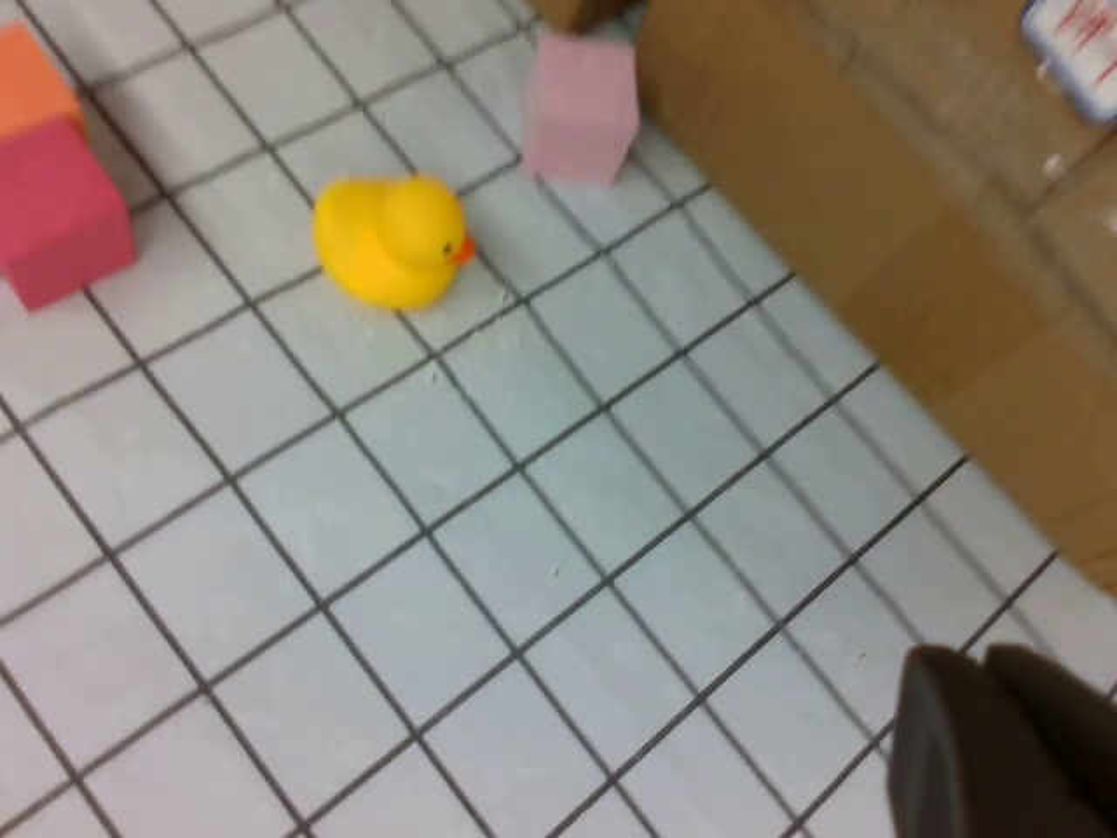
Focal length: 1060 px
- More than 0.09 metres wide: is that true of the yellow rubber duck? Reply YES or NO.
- NO
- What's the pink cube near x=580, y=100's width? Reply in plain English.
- The estimated width of the pink cube near x=580, y=100 is 0.041 metres.
